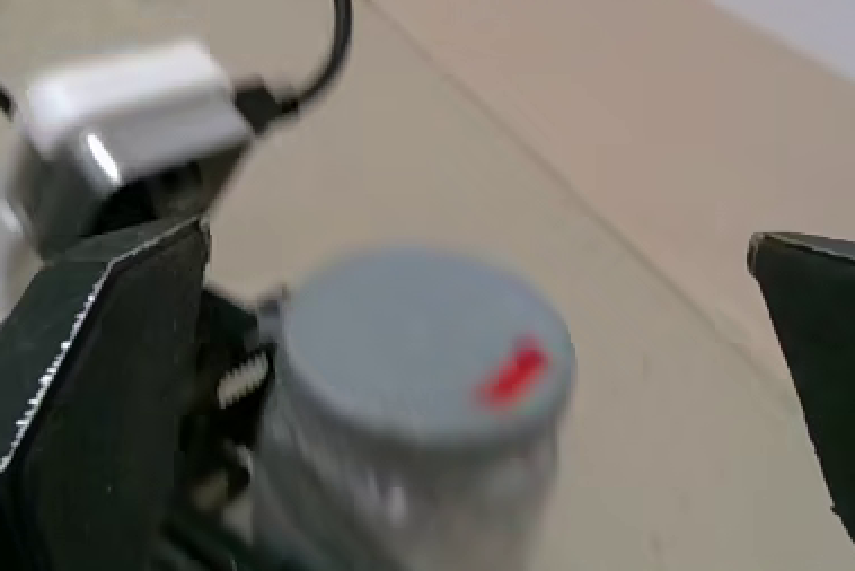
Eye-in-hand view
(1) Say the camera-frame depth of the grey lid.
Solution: 15.2 cm
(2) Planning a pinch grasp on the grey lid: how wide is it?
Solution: 5.1 cm
